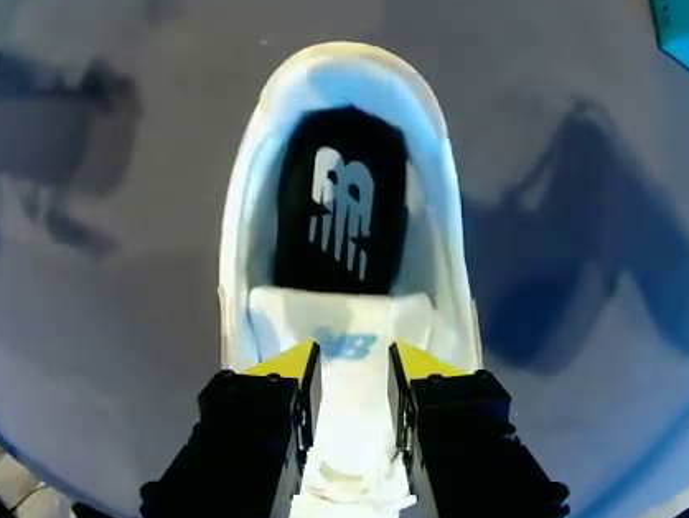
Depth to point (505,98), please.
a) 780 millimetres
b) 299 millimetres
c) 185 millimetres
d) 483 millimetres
c
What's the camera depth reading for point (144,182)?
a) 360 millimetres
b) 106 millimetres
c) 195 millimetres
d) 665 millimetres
c
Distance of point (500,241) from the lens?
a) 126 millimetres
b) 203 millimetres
b
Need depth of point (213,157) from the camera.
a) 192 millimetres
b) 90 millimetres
a
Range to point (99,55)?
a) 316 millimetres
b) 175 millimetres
b
